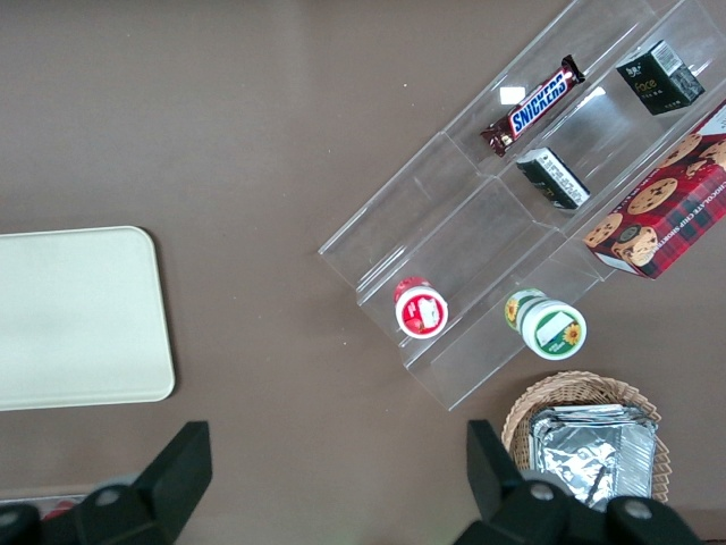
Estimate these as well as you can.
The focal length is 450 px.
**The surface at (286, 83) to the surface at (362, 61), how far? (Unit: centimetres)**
10.2 centimetres

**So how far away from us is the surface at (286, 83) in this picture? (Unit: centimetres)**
58.5 centimetres

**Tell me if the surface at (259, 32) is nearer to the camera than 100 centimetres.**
yes

